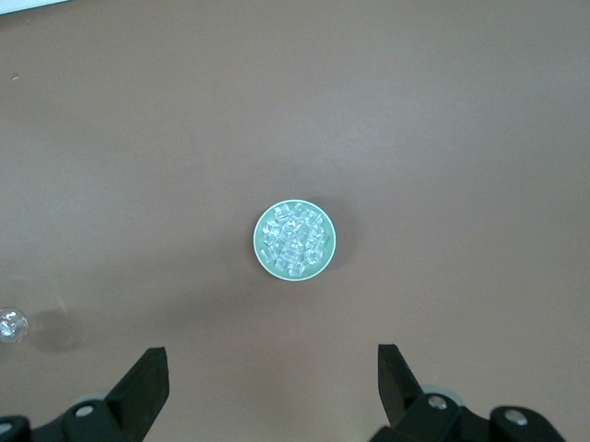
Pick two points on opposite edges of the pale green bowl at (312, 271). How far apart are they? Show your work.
Actual size ≈ 13.5 cm
Opposite edges: (253, 240), (336, 240)
Size in the image = 336 − 253 = 83 px
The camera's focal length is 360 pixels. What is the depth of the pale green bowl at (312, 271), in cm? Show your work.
Depth = focal length × actual size / size in the image = 360 × 13.5 / 83 = 58.6 cm
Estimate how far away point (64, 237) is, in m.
0.636
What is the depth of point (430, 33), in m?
0.585
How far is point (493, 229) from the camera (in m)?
0.623
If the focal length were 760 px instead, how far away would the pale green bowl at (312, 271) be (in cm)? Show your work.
Depth = focal length × actual size / size in the image = 760 × 13.5 / 83 = 123.6 cm
